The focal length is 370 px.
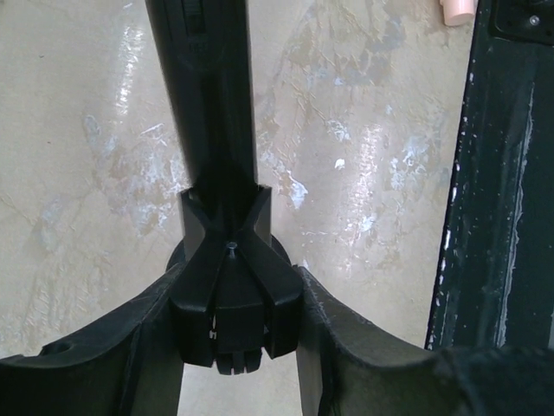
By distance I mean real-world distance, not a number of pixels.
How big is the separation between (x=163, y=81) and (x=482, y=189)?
0.31 meters

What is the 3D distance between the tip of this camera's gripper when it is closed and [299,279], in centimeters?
3.9

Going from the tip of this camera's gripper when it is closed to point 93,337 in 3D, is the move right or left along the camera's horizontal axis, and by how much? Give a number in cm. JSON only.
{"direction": "left", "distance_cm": 2.5}

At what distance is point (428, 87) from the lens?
360 mm

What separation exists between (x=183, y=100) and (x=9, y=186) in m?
0.27

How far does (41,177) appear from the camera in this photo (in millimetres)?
306

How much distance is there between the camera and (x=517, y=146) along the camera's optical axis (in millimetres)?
363

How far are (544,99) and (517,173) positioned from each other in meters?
0.08

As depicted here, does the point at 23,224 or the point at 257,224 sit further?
the point at 23,224

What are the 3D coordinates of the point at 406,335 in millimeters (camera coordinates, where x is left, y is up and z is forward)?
(-116, -115, 338)

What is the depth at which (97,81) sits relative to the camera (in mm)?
318

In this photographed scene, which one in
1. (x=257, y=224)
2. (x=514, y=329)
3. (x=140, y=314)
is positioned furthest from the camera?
(x=514, y=329)

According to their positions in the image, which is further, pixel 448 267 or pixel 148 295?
pixel 448 267

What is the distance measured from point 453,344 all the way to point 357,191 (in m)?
0.16

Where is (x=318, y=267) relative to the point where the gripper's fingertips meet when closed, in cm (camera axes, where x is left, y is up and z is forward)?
(-5.0, -2.7, 18.5)

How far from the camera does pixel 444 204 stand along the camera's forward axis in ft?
1.16

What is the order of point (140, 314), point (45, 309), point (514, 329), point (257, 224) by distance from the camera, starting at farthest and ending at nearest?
point (514, 329) → point (45, 309) → point (257, 224) → point (140, 314)

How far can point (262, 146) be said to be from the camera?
13.14 inches

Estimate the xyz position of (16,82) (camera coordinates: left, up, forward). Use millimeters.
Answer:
(225, 108, 309)

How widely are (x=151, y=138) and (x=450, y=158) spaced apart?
0.908 feet

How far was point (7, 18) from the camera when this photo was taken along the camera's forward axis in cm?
31.2

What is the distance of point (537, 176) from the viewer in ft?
1.18

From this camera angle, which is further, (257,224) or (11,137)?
(11,137)

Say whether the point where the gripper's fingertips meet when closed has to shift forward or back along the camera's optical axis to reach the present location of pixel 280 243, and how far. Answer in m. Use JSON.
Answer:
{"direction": "forward", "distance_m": 0.181}

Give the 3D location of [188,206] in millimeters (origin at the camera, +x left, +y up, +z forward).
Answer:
(34, 1, 141)

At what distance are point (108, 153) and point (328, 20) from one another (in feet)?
0.77

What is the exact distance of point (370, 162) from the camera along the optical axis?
1.137 feet
